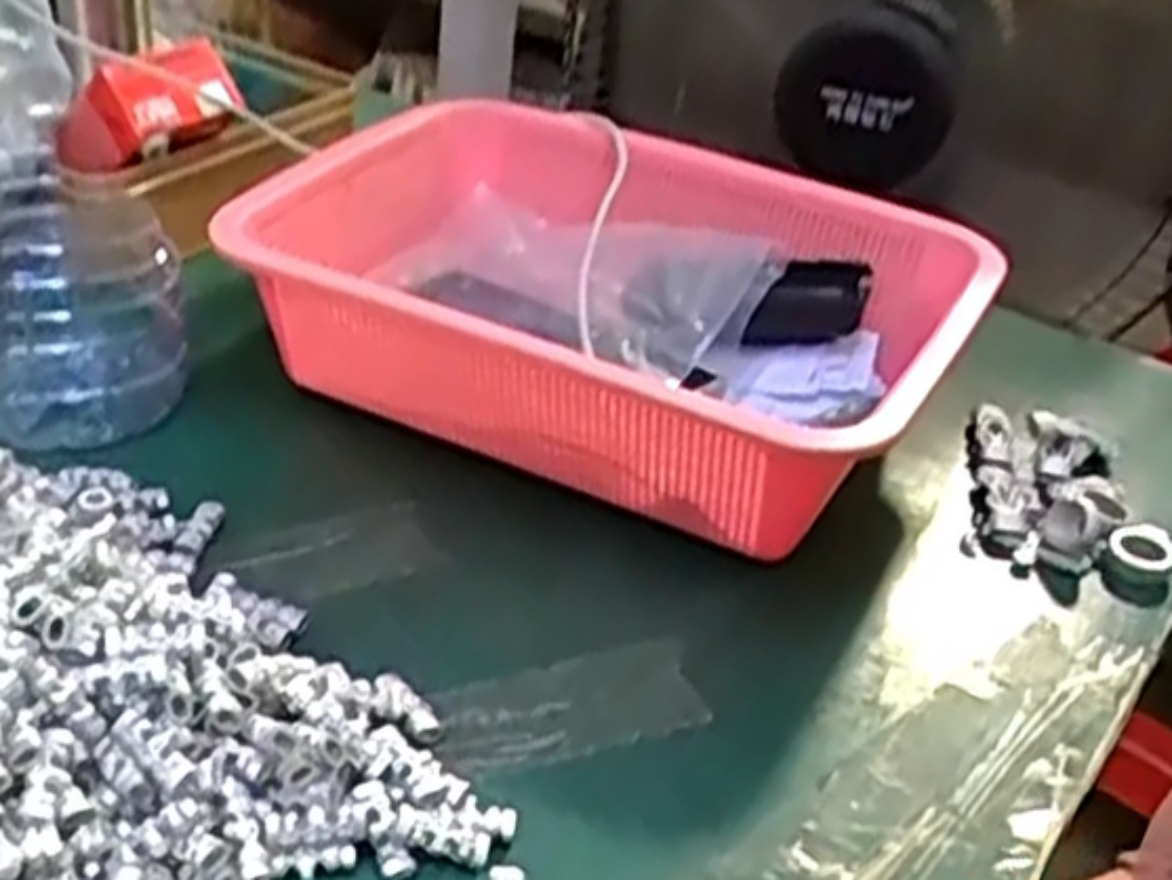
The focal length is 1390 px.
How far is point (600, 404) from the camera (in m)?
0.573
